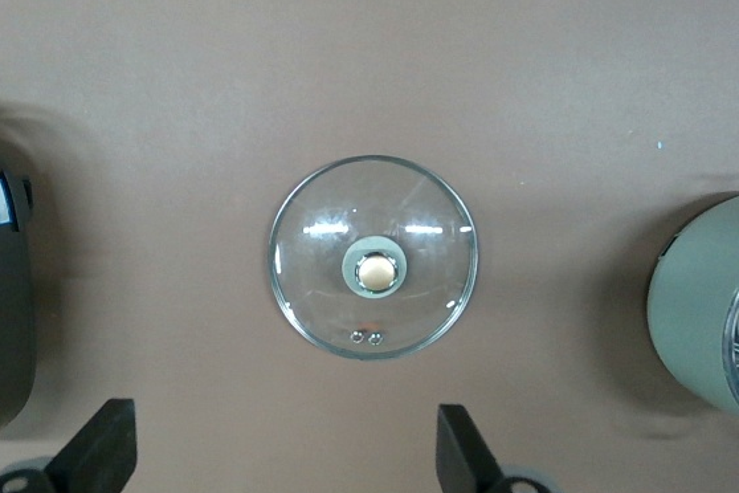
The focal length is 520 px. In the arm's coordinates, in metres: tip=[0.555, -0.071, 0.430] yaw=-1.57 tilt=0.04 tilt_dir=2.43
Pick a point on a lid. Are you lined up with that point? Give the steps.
Lid: pixel (372, 248)
Spot straight below the gripper: (321, 246)
Offset right in the image: about 0.056 m
Offset up in the image: about 0.003 m
Image right, in the arm's axes = (cos(yaw), sin(yaw)) = (cos(-1.57), sin(-1.57)) = (0.001, -1.000)
Image up, in the arm's axes = (-sin(yaw), cos(yaw)) = (1.000, 0.001)
Move = offset right * image right + offset up * image up = 0.056 * (0.001, -1.000) + 0.003 * (1.000, 0.001) = (0.003, -0.056) m
Goal = tip + move = (0.555, -0.071) + (0.003, -0.056) = (0.558, -0.127) m
Distance to move = sqrt(0.003^2 + (-0.056)^2) = 0.056 m
Lined up (within 0.02 m)? 0.056 >= 0.02, so no
